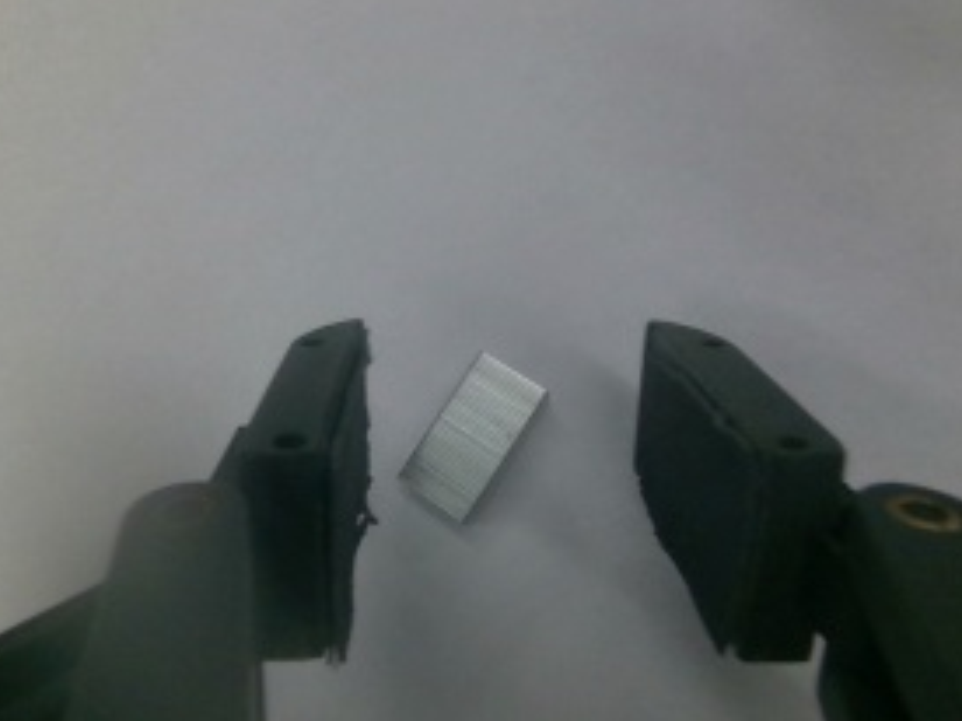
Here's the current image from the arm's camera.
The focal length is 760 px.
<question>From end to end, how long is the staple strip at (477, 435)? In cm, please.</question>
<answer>2.6cm</answer>
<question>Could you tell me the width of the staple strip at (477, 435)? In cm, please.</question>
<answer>1.3cm</answer>
